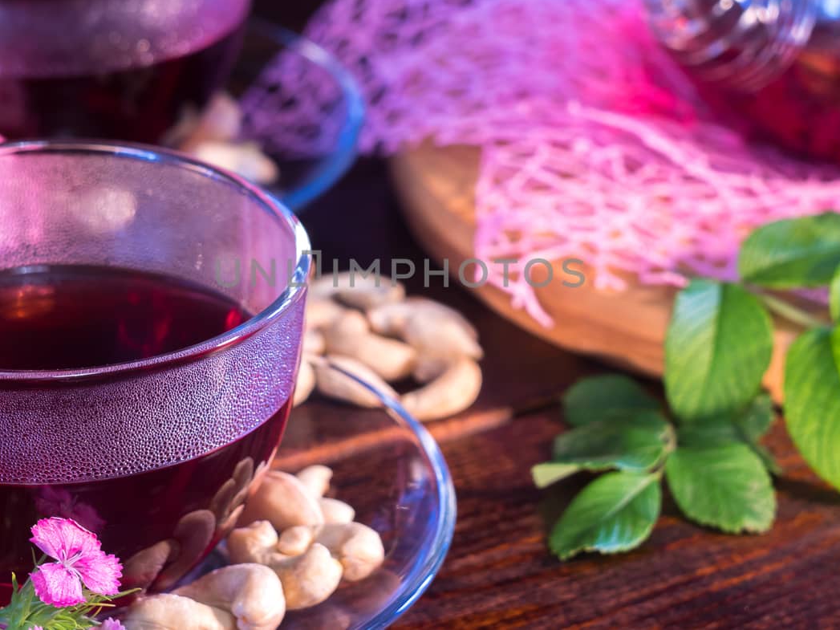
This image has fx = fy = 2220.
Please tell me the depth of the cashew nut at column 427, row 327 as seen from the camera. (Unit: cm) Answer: around 47.5 centimeters
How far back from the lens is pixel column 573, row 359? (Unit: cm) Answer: around 48.5 centimeters
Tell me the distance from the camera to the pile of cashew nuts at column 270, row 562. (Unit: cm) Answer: around 38.5 centimeters
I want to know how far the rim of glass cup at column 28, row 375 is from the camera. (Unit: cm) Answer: around 33.6 centimeters
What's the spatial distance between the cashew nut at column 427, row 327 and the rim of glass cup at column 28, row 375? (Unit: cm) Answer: around 15.2 centimeters
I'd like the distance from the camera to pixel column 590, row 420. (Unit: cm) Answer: around 45.6 centimeters
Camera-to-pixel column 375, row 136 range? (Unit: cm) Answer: around 56.5 centimeters
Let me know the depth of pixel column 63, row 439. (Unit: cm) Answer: around 34.5 centimeters
